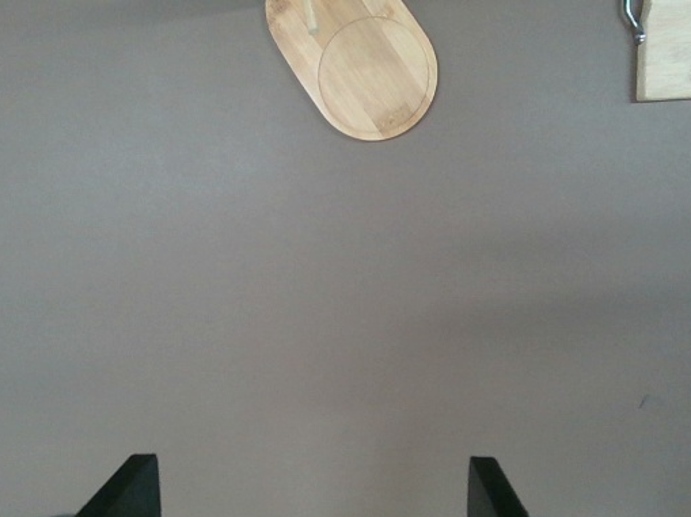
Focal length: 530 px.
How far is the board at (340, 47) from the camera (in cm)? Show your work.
Physical size ≈ 13.5 cm
Endpoints: (298, 78), (403, 4)
Size in the image = sqrt((403 - 298)^2 + (78 - 4)^2) = 128 px
Distance = focal length * physical size / size in the image = 530 * 13.5 / 128 = 55.9 cm
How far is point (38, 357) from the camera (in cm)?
64.7
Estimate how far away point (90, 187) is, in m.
0.61
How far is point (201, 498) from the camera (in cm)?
67.7
